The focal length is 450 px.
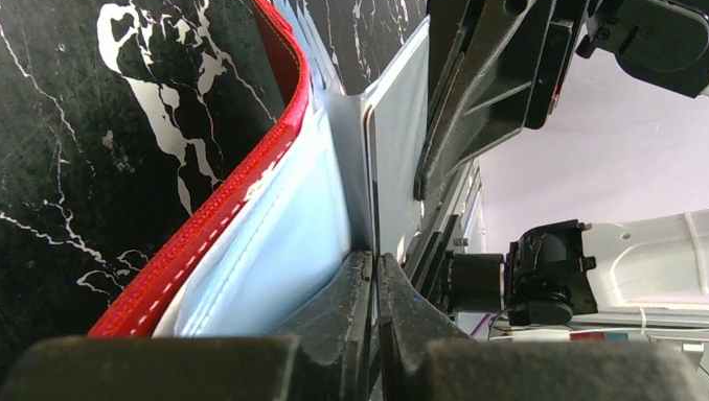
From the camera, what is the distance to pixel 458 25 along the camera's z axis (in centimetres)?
17.3

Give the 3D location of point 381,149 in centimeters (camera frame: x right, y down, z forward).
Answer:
(0.7, -1.4, 12.2)

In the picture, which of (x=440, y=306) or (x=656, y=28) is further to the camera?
(x=440, y=306)

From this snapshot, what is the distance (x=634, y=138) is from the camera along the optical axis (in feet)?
1.96

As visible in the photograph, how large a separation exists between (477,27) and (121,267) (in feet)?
0.48

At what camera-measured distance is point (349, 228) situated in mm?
125

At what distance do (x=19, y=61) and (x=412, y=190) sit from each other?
114mm

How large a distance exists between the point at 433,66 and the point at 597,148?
0.55 metres

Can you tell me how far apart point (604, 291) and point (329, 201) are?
354 mm

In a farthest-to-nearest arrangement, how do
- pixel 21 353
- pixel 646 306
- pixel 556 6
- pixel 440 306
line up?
pixel 646 306, pixel 440 306, pixel 556 6, pixel 21 353

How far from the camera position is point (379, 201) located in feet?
0.41

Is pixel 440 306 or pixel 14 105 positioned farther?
pixel 440 306

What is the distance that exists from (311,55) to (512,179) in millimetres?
534

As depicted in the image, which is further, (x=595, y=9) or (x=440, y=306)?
(x=440, y=306)

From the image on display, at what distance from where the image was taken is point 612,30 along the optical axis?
0.23 metres

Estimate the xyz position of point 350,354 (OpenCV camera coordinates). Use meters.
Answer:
(0.000, 0.024, 0.069)

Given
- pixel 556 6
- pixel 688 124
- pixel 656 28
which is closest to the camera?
pixel 556 6

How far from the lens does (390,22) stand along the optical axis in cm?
36.5

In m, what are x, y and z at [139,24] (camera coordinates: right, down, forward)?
(-0.066, -0.055, 0.144)

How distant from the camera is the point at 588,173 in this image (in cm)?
64.6

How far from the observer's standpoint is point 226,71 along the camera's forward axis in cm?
18.0

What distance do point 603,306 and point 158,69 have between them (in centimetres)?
39.2

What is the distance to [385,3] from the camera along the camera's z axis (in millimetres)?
356
